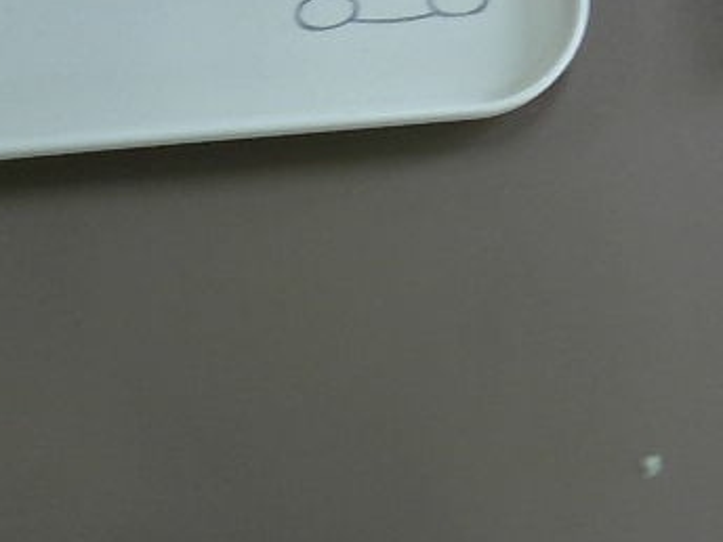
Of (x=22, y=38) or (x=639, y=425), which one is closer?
(x=639, y=425)

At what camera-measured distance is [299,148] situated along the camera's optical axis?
0.30m

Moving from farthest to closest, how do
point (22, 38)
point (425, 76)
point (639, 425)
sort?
point (22, 38) > point (425, 76) > point (639, 425)

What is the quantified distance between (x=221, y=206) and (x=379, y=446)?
8.7 cm

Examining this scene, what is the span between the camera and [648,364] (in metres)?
0.28

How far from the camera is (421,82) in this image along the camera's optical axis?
296 mm

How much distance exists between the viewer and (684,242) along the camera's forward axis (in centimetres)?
28.0

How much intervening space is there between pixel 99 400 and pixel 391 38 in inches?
5.54

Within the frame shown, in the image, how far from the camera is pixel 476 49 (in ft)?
0.97

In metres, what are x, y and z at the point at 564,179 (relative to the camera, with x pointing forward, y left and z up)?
(0.288, -0.061, 0.028)

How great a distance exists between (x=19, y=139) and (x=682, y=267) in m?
0.21

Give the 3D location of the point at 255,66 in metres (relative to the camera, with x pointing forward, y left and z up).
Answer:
(0.305, 0.033, 0.064)

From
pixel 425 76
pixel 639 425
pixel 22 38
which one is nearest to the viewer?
pixel 639 425

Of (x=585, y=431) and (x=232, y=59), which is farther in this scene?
(x=232, y=59)

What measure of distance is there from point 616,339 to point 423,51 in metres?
0.10

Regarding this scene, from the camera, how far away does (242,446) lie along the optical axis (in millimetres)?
290

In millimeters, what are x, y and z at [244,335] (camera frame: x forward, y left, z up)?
(295, 35, -19)

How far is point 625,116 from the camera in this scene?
0.944 feet

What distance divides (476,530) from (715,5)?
0.17 m

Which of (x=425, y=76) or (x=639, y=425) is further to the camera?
(x=425, y=76)

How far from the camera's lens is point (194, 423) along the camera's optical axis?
0.29 meters

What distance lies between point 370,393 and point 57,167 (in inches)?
4.79

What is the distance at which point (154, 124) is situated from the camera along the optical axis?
306mm
